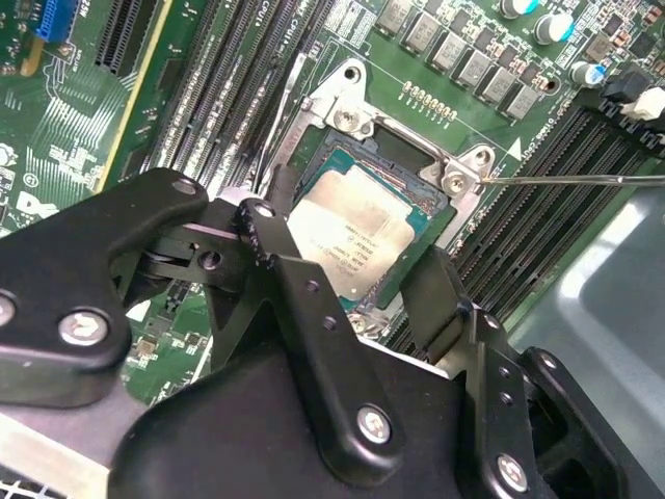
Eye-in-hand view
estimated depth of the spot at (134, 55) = 0.131 metres
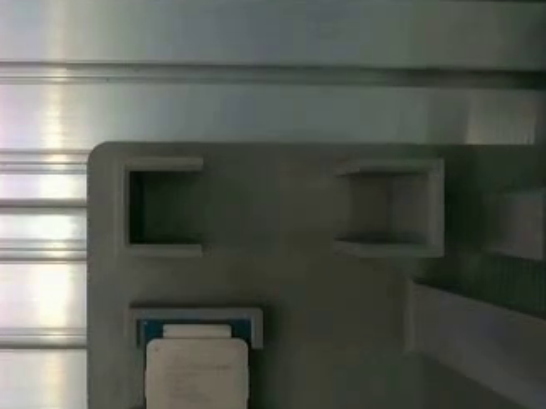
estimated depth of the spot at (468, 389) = 0.308 metres
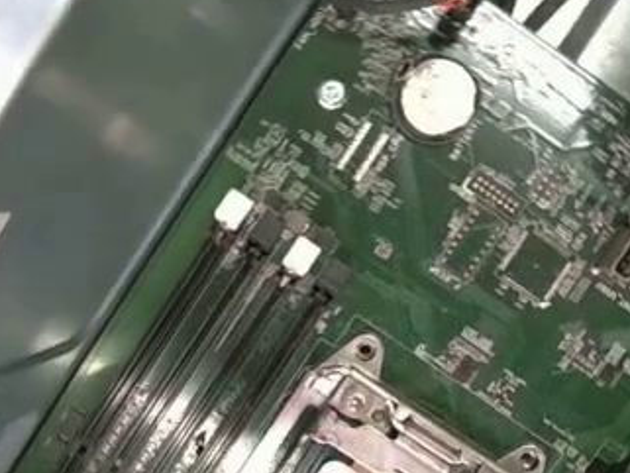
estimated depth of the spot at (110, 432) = 0.216 metres
